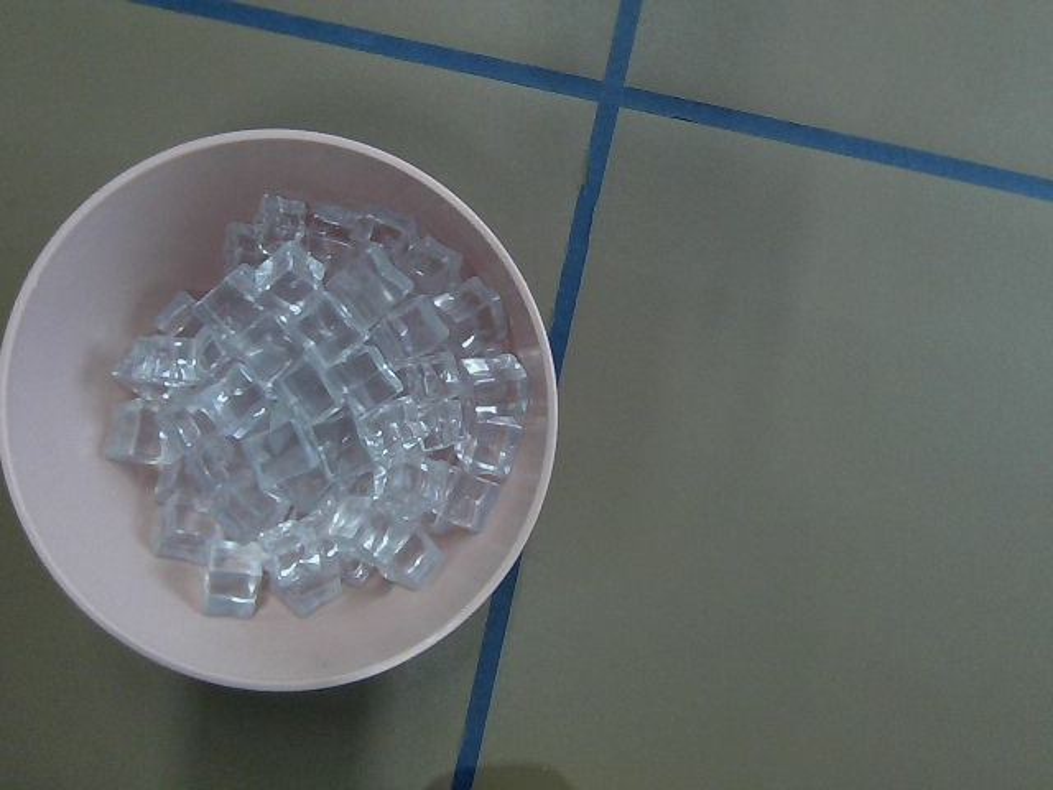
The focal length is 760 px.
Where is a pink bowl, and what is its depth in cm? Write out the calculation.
Location: (143, 239)
Edge pixels: (278, 130), (278, 690)
Span in the image = 690 - 130 = 560 px
Real span ≈ 20.0 cm
Depth = focal length · real span / span in the image = 760 · 20.0 / 560 = 27.1 cm
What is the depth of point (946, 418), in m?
0.37
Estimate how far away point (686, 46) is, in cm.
36.3
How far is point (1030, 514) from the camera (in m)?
0.37
